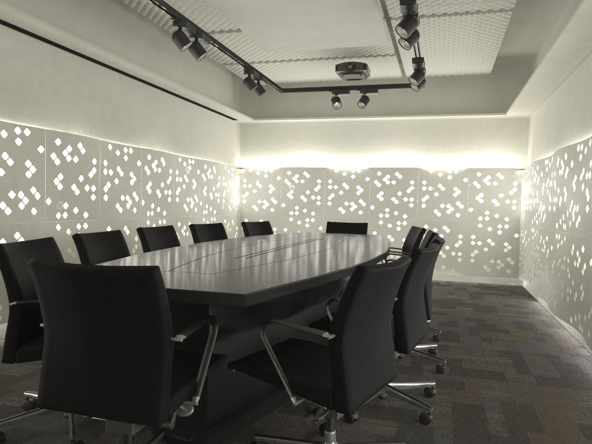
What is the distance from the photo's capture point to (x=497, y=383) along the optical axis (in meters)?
2.73

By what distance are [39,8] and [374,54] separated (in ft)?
10.3

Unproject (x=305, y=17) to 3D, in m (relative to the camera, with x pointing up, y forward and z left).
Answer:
(1.34, 3.37, -0.06)

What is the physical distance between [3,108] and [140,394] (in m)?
2.67

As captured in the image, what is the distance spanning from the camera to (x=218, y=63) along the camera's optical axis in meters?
6.38

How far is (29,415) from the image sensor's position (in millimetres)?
2004

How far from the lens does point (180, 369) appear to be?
65.4 inches

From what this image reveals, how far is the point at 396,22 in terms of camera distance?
172 inches

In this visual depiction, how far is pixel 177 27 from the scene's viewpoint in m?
3.23

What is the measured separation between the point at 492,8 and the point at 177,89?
2916 millimetres

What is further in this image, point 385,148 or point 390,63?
point 385,148

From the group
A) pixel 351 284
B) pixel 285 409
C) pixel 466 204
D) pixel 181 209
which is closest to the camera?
pixel 351 284

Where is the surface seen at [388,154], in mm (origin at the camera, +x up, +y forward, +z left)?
(867, 6599, -1194)

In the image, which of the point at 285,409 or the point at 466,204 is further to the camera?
the point at 466,204

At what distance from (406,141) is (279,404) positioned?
4.82m

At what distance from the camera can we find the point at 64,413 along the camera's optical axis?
2100 mm

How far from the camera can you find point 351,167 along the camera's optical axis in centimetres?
661

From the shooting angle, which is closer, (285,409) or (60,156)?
(285,409)

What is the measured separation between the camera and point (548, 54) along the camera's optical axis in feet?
11.9

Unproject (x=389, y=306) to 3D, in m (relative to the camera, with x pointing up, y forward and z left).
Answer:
(-0.29, 1.75, -0.32)

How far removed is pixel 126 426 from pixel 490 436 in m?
1.44

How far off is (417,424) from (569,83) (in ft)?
10.8

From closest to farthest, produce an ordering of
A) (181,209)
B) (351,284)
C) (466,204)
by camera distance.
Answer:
(351,284)
(181,209)
(466,204)
